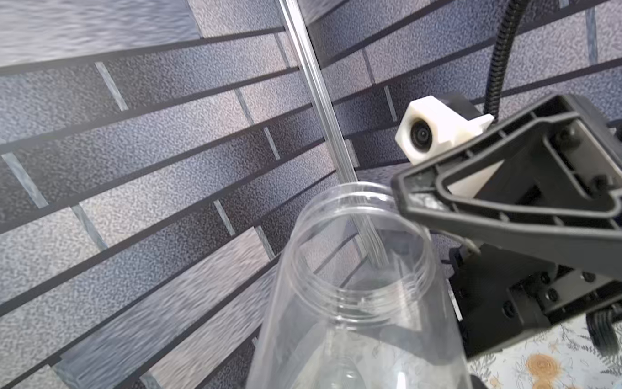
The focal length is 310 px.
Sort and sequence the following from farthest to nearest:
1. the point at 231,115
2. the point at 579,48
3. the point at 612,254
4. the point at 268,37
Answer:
1. the point at 268,37
2. the point at 231,115
3. the point at 579,48
4. the point at 612,254

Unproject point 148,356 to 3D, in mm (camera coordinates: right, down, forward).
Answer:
(-259, 249, 529)

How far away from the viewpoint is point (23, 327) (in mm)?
446

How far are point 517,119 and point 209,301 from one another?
23.83 inches

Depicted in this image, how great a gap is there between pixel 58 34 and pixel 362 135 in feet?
1.817

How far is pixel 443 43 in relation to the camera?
1.791 ft

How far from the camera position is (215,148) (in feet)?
2.088

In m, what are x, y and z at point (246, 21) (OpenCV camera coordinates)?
(-0.130, -0.340, 0.700)

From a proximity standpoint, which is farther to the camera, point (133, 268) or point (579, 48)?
point (133, 268)

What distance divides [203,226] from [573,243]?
0.597m

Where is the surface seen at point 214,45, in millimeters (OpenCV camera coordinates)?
(-182, -270, 651)

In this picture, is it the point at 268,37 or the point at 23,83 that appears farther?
the point at 268,37

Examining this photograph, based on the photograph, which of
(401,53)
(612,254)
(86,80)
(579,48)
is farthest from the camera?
(401,53)

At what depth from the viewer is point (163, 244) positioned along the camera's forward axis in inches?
22.14

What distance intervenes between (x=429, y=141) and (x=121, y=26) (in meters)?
0.568

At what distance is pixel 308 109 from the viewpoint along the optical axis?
2.602 ft

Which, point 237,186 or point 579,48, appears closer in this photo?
point 579,48

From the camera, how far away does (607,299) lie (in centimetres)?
10.9

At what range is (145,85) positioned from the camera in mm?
571

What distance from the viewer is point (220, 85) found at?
65.3 cm

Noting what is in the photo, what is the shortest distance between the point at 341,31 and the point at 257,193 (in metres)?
0.376

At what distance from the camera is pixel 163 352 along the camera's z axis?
0.544m

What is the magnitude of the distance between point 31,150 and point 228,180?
0.897 ft
